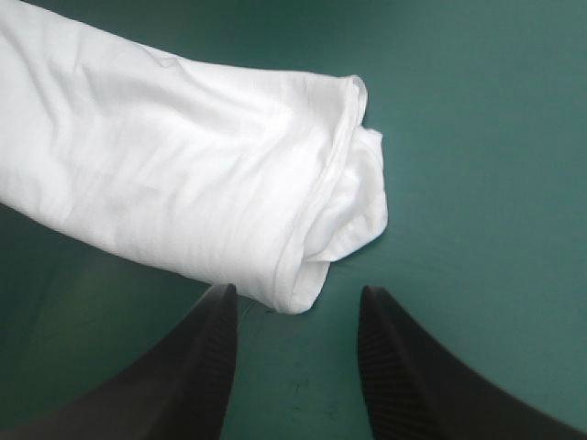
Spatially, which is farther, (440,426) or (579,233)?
(579,233)

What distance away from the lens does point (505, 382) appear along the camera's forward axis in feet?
0.829

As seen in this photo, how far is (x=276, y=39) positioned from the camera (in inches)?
13.31

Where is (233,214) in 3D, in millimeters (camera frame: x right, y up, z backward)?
(-39, -11, -297)

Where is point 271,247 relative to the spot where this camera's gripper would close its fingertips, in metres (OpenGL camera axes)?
(-0.015, 0.001, -0.160)

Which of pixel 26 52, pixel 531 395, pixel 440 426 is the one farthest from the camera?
pixel 26 52

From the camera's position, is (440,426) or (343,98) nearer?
(440,426)

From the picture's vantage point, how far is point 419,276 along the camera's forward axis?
0.276 metres

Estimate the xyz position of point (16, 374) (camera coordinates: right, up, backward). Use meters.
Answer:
(-0.184, -0.117, -0.305)

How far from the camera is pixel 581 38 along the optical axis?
29.8 cm

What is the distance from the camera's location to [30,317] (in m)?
0.313

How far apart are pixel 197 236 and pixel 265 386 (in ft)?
0.335

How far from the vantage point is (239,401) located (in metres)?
0.277

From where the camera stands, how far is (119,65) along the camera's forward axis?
33.2cm

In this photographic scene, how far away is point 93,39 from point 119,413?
0.341 meters

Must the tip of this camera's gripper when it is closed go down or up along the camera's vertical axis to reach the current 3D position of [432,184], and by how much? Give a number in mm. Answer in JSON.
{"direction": "up", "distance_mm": 41}

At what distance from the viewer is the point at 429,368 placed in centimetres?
8.1

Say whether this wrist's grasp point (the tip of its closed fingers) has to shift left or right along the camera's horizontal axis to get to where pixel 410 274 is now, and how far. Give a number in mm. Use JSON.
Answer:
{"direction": "right", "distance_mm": 70}

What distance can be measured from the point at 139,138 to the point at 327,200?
14.5 cm

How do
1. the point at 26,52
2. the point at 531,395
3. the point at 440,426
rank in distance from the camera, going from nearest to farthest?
the point at 440,426 < the point at 531,395 < the point at 26,52

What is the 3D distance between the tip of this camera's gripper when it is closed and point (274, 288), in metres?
0.156

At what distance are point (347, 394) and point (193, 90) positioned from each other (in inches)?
9.00

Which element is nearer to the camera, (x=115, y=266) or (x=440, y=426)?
(x=440, y=426)

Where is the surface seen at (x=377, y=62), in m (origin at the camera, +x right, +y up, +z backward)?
(0.060, 0.096, -0.319)

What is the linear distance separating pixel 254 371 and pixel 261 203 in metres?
0.104

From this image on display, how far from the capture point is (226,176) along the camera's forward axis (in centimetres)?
30.8

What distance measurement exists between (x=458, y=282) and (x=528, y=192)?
70 millimetres
